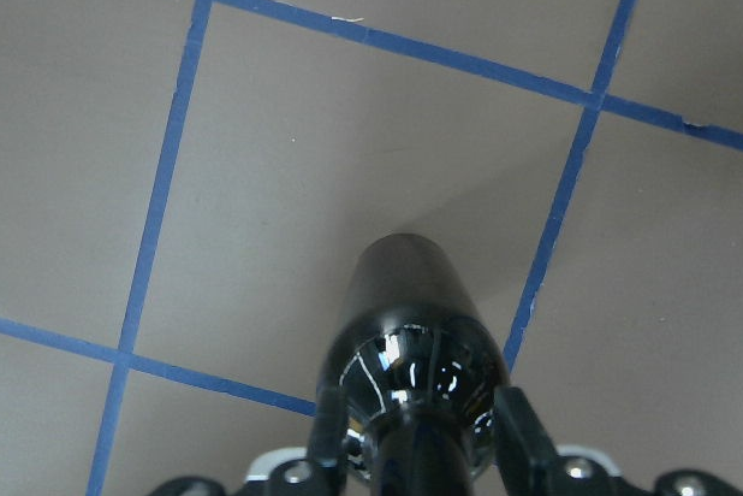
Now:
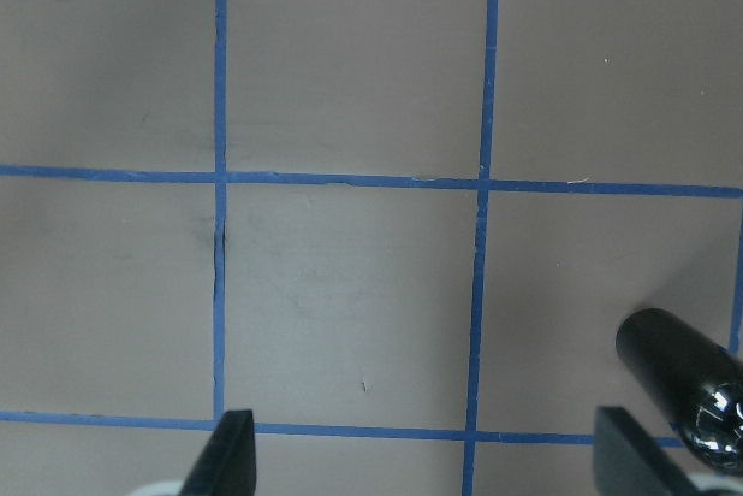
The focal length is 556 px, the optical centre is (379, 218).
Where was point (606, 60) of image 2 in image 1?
out of view
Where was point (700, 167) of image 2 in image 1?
[531, 43]
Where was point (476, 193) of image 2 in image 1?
[193, 0]
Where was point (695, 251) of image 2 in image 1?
[497, 167]
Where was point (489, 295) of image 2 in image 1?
[186, 161]
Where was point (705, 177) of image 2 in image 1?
[535, 59]
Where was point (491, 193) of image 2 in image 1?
[214, 5]
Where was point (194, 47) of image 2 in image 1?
out of view
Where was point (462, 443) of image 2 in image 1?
[110, 367]
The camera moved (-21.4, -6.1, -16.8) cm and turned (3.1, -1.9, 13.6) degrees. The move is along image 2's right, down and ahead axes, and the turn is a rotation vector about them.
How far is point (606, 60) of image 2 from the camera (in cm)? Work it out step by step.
Same point in image 1: out of view, so can't triangulate
Estimated depth ≈ 49.5 cm
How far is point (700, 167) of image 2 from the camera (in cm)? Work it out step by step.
Same point in image 1: (531, 43)
Lens distortion: small
Without the rotation = (531, 43) rotated by (-3.1, 1.9, -13.6) degrees = (506, 41)
Shift in x = 506 - 700 = -194 px
Pixels from centre = 506 - 379 = 127 px
Depth = (focal length · move right - pixels from centre · move ahead) / shift = (556 · (-21.4) - 127 · (-16.8)) / (-194) = (-11898.4 - (-2133.6)) / (-194) = -9764.8 / (-194) = 50.3 cm
